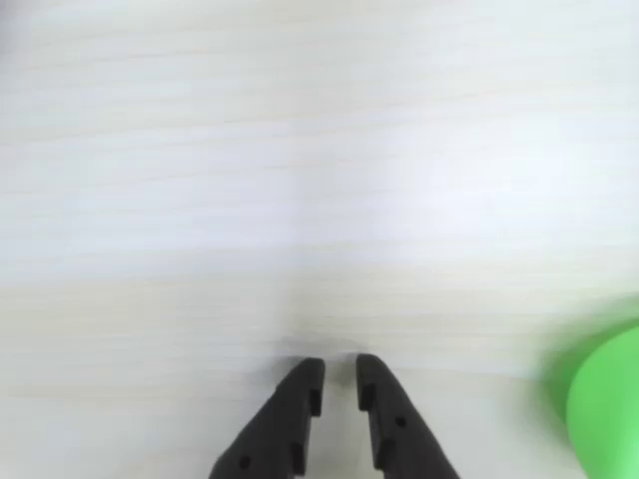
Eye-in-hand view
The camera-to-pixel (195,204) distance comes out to 14.4 cm.
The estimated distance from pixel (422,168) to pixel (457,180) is 1.4 cm.
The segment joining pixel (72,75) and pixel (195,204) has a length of 7.8 cm.
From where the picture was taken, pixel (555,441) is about 13.0 cm away.
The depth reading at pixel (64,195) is 15.1 cm.
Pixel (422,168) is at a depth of 13.5 cm.
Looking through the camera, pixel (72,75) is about 14.9 cm away.
